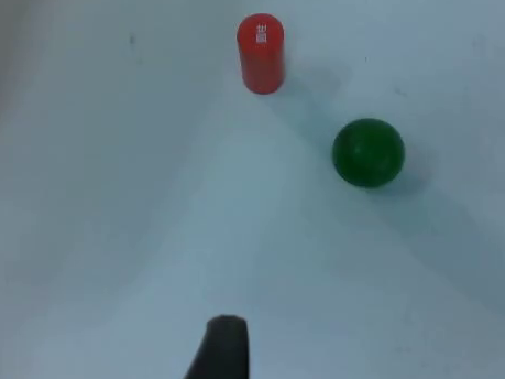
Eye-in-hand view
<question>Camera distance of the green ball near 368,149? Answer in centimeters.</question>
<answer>~41 cm</answer>
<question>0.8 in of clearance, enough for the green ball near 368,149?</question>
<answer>No</answer>
